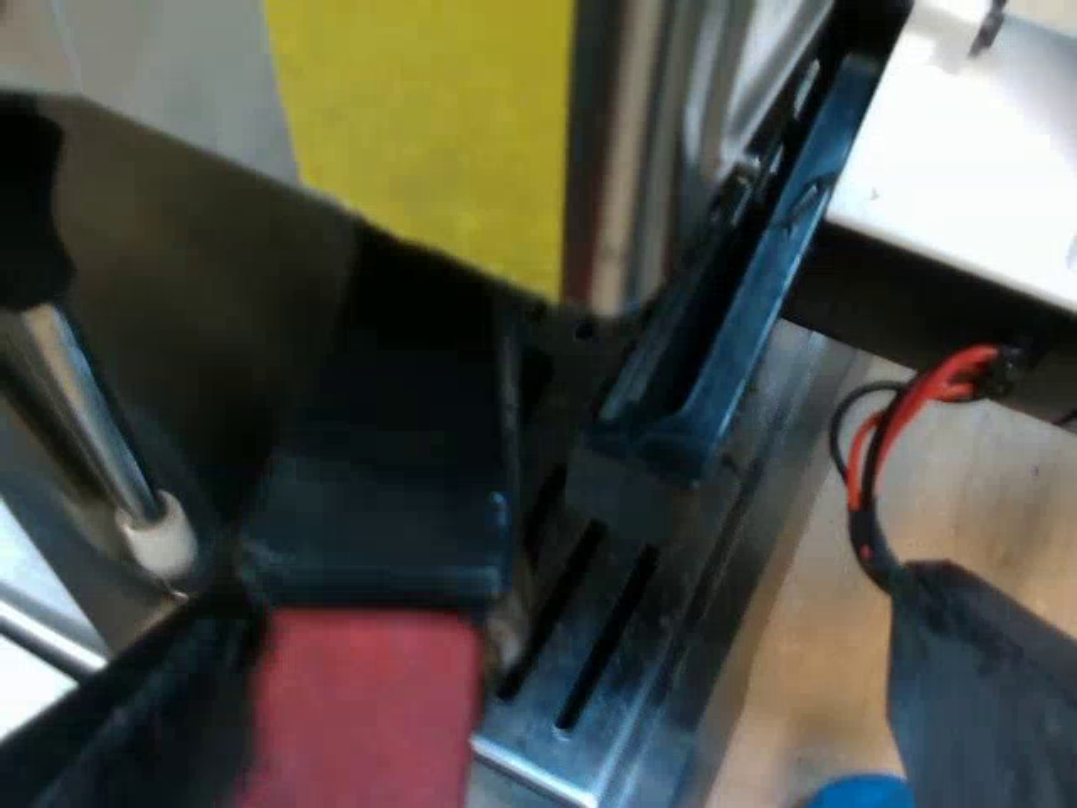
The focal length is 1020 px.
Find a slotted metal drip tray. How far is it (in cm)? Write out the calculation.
Pixel: (626, 581)
Endpoints: (558, 503), (717, 585)
Size in the image = √((717 - 558)² + (585 - 503)²) = 179 px
True size ≈ 4.6 cm
Depth = focal length × true size / size in the image = 1020 × 4.6 / 179 = 26.2 cm
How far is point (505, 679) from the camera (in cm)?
23.9
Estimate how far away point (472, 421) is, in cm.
9.9
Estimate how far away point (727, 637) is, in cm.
25.4
